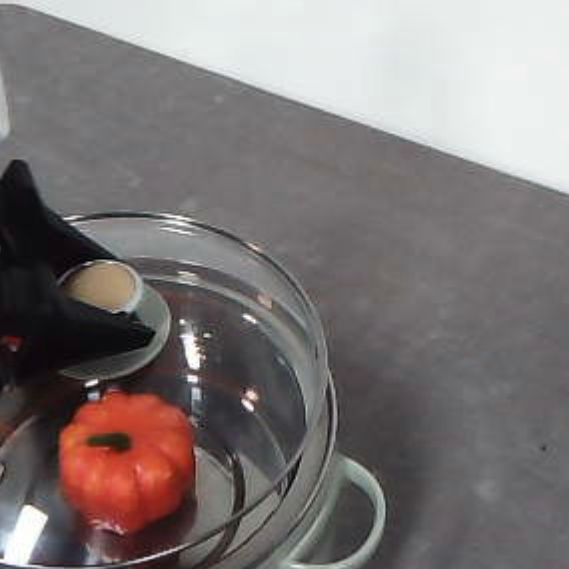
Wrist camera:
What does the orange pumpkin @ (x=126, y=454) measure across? Approx. 7.5 cm.
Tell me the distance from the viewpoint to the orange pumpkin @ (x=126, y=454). Approx. 50.3 cm.
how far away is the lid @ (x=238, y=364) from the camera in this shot Approx. 57.3 cm.
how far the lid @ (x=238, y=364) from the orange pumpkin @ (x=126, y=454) Approx. 10.0 cm.
